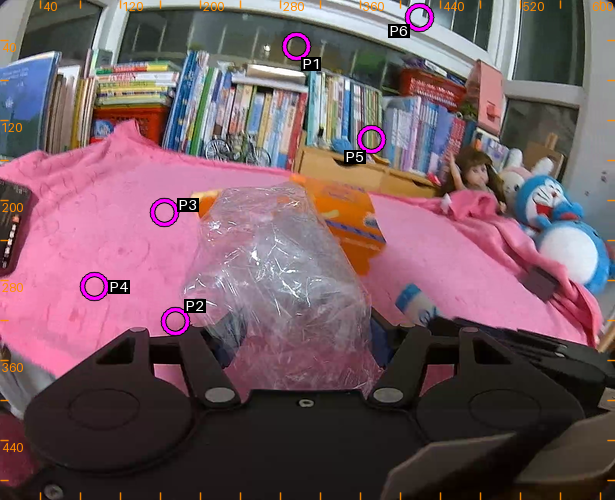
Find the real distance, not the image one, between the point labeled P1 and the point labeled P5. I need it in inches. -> 17.7
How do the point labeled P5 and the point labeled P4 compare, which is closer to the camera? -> point labeled P4
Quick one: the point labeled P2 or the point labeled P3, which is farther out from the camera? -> point labeled P3
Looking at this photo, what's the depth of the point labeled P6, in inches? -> 27.0
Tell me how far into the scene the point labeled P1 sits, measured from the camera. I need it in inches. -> 33.3
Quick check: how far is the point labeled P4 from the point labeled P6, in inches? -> 43.0
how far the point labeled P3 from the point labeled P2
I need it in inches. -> 8.4
